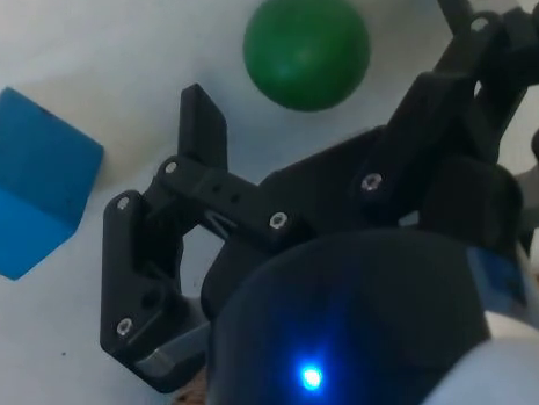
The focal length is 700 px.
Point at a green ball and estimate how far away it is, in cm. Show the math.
Location: (306, 42)
Opposite edges: (262, 4), (350, 92)
Span in pixels = √((350 - 262)² + (92 - 4)²) = 124 px
Physical span ≈ 4.2 cm
Depth = focal length · physical span / span in pixels = 700 · 4.2 / 124 = 23.7 cm
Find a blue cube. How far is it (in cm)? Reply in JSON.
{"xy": [7, 195], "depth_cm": 26.6}
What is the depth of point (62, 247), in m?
0.364
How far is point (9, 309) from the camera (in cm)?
40.4
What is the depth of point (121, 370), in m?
0.440
